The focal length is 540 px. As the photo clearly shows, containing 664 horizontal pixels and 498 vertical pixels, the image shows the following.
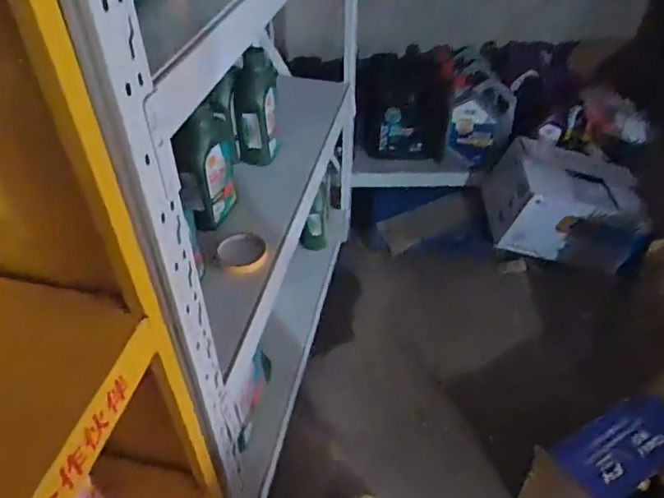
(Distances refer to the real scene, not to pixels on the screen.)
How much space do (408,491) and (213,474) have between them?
20.04 inches

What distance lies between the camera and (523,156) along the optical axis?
1599mm

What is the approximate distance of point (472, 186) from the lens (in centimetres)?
174.0

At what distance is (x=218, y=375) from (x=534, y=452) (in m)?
0.600

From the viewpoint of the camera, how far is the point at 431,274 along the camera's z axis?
1.786 meters

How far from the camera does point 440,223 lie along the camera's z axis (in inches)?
72.70

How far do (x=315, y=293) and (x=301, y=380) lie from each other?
262 mm

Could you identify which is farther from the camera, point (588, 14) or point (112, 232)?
point (588, 14)

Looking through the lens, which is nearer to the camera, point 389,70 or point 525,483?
point 525,483

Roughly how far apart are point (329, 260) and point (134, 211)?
107.7cm

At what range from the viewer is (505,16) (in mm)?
1637

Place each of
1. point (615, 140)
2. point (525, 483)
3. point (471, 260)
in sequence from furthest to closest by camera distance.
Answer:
point (471, 260)
point (615, 140)
point (525, 483)

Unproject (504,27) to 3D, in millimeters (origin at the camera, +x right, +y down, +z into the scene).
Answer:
(523, -673, 1641)

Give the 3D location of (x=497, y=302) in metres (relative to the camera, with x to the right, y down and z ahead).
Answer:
(0.537, 0.172, 1.751)

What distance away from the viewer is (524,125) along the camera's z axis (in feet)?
5.413

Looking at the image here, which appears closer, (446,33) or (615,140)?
(615,140)

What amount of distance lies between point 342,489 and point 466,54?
54.16 inches

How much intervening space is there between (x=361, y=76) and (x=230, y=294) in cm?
143.2

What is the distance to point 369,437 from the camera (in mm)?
1134

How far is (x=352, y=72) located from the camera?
4.583 feet

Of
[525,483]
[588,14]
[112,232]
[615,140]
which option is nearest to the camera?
[112,232]

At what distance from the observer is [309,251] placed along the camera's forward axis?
1.472 metres

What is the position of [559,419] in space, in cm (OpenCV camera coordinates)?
(38.3, 28.7, 91.0)
